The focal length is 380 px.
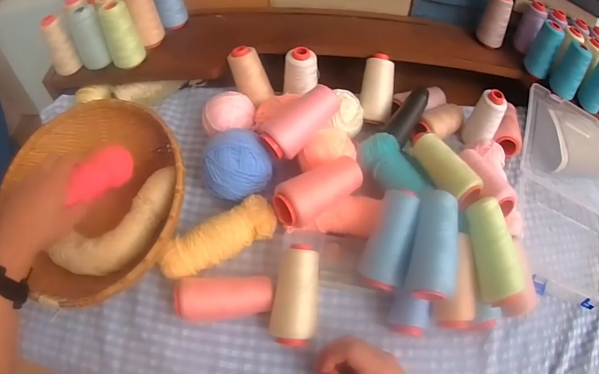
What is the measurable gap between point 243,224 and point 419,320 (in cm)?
23.8

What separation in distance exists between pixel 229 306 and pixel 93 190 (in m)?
0.225

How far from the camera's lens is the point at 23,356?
1.218 feet

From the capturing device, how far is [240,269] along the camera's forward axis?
0.468 meters

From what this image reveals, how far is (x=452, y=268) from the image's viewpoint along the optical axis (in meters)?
0.374

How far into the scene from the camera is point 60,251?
40.6 centimetres

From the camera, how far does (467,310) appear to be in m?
0.393

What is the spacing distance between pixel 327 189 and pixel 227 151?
0.130m

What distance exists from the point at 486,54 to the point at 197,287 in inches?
23.90

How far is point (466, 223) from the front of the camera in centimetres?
41.3

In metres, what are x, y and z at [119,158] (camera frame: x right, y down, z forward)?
(-0.235, -0.040, 0.454)

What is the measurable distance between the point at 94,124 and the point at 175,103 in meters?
0.145

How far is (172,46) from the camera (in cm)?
57.7

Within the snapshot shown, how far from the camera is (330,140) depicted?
0.490 metres

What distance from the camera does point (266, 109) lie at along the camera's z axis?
1.730 ft

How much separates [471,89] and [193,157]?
489 mm

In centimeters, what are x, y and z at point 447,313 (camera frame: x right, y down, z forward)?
(17.7, 14.0, 39.6)

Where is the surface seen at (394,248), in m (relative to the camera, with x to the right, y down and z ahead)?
(0.107, 0.067, 0.407)
